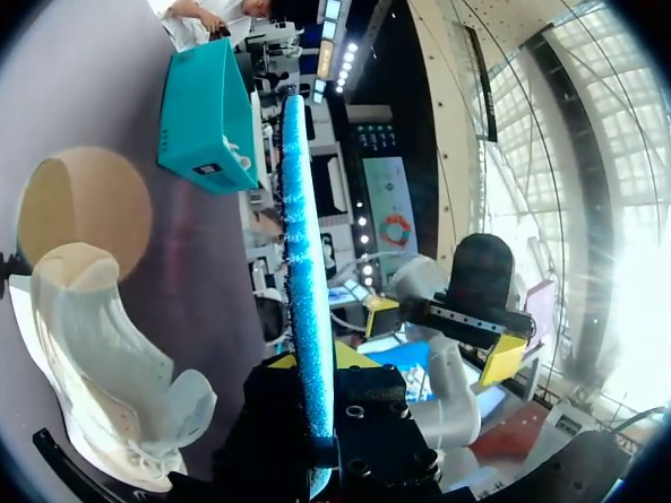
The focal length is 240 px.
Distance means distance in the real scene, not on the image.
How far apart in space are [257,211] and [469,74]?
6.165m

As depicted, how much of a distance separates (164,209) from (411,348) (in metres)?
1.480

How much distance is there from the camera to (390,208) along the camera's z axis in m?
6.502

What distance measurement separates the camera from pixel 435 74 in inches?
174.94

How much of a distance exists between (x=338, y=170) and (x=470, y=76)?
4636 millimetres

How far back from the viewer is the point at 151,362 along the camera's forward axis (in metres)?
0.146

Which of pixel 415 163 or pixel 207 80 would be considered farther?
pixel 415 163

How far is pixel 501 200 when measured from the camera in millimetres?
4841

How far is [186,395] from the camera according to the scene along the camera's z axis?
0.445ft

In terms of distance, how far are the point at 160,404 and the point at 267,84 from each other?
229.84 inches

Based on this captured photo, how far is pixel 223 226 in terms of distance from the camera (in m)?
0.723

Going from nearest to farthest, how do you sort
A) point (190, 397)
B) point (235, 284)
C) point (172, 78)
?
point (190, 397)
point (172, 78)
point (235, 284)

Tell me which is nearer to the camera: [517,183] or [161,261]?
[161,261]

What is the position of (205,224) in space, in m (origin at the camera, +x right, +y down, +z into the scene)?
(-0.344, -0.072, 0.565)

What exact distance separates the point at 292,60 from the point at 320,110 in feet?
6.261

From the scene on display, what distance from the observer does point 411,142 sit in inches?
232.63

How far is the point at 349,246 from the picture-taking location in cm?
665.6

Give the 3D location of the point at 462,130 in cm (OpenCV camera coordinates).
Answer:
(333.0, -313.6, 502.9)

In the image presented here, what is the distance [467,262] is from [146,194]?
463mm

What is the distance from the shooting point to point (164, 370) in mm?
150

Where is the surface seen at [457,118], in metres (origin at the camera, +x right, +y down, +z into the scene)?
(3.190, -3.431, 4.901)

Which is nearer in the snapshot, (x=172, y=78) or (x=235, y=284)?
(x=172, y=78)

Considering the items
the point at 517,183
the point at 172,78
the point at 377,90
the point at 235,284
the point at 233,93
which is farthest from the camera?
the point at 377,90
